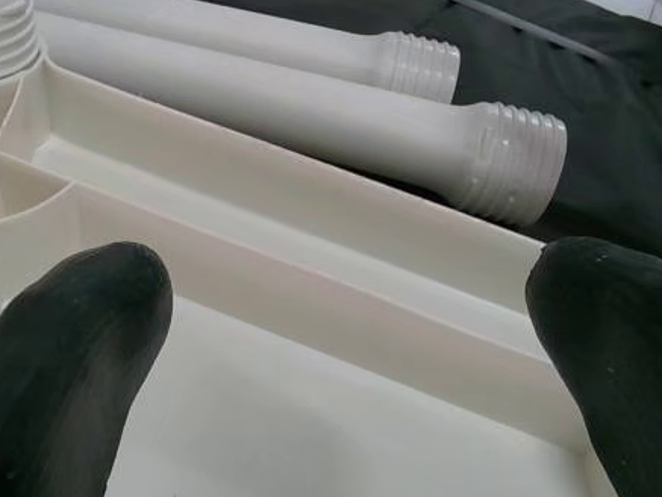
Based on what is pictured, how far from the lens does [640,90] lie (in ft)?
1.473

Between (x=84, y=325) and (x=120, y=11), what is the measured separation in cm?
26.7

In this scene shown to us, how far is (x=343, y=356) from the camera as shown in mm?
206

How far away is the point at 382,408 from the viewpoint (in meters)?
0.197

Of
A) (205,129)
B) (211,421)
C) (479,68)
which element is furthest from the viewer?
(479,68)

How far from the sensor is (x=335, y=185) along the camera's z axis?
0.788ft

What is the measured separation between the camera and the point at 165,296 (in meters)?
0.097

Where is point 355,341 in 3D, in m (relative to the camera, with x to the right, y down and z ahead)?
(0.008, 0.031, 0.203)

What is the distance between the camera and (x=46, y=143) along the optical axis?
0.818 ft

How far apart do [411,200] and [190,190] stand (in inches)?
3.56

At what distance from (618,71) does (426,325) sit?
0.365 meters

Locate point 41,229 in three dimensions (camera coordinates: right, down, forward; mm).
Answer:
(-95, -6, 195)

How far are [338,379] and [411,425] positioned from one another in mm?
27

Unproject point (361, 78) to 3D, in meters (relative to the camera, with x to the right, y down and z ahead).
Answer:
(0.016, -0.086, 0.308)

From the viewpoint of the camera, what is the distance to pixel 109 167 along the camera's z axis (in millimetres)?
251

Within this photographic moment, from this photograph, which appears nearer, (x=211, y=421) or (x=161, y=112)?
(x=211, y=421)

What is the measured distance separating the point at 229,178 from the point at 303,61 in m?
0.094

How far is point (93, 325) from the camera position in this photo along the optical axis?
0.072 m

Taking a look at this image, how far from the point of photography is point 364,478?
17.9 centimetres

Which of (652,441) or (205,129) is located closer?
(652,441)

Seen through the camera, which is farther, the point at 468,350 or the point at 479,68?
the point at 479,68

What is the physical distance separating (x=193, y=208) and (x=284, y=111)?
0.238ft

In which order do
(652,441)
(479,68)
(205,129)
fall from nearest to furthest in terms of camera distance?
(652,441)
(205,129)
(479,68)
